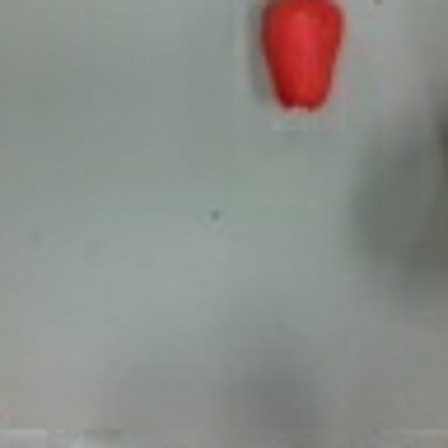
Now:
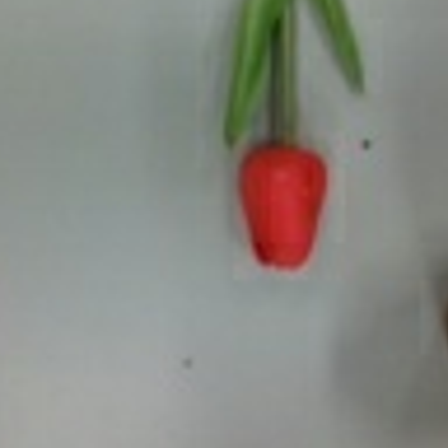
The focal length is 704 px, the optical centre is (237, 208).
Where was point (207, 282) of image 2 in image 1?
[233, 137]
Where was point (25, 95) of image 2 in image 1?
out of view
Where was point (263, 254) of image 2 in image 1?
[285, 98]
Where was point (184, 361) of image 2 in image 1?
[213, 213]
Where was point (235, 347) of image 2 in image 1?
[260, 199]
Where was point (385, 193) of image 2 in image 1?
[395, 45]
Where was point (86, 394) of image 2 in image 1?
[126, 246]
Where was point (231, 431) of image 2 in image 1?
[256, 279]
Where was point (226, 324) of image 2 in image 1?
[251, 177]
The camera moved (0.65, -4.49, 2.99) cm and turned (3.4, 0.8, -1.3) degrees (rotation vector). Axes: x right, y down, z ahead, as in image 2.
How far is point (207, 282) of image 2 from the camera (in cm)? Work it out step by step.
Same point in image 1: (233, 137)
Lens distortion: small
Corrected for the turn = (233, 137) rotated by (-3.4, -0.8, 1.3) degrees = (224, 179)
Parallax in y = 179 - 282 = -103 px
Pixels from centre = 179 - 208 = -29 px
Depth = (focal length × move down - pixels from centre × move ahead) / parallax = (704 × (-4.49) - (-29) × 2.99) / (-103) = (-3160.96 - (-86.71)) / (-103) = -3074.25 / (-103) = 29.8 cm
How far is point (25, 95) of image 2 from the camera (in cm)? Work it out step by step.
Same point in image 1: out of view, so can't triangulate
Depth by eye ≈ 26.8 cm
